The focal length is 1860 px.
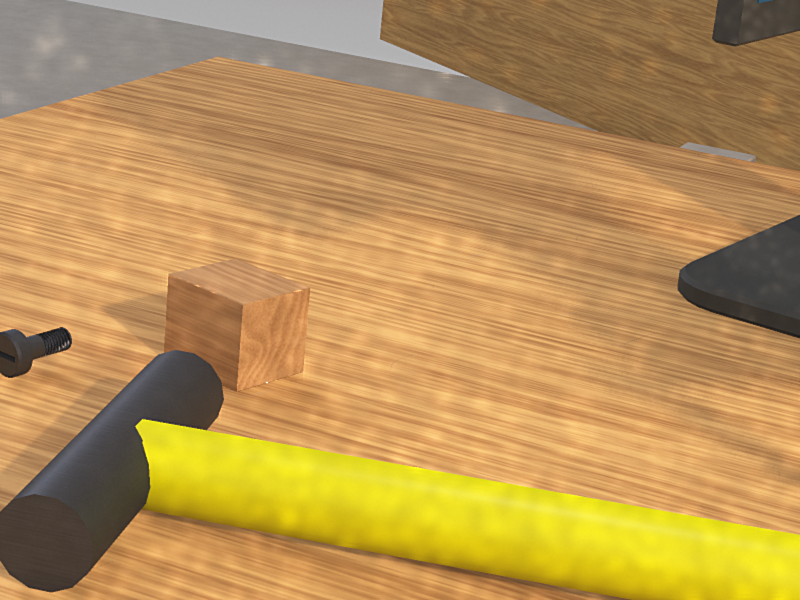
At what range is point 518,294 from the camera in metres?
0.730

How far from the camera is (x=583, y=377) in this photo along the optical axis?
0.650 metres

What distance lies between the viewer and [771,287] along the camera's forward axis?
737 mm

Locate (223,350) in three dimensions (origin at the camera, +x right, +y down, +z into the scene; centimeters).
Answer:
(-5.8, 1.6, 60.7)

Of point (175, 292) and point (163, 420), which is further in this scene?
point (175, 292)

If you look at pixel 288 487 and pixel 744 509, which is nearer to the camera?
pixel 288 487

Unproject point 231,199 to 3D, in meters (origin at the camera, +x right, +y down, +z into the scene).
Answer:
(-0.074, -0.044, 0.815)

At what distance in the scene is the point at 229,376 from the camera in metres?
0.607

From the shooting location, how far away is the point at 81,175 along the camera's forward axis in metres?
0.828

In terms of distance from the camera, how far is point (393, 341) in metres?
0.666

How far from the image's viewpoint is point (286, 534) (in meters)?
0.503

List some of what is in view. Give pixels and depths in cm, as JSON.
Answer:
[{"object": "block", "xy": [238, 321], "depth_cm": 59.9}]

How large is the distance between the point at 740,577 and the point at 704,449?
0.126 metres

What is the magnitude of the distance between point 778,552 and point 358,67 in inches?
198.43

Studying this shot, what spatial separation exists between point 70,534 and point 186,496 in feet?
0.151

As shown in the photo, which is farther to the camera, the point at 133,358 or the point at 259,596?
the point at 133,358

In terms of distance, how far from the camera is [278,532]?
1.651 feet

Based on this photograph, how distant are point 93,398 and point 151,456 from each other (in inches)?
3.65
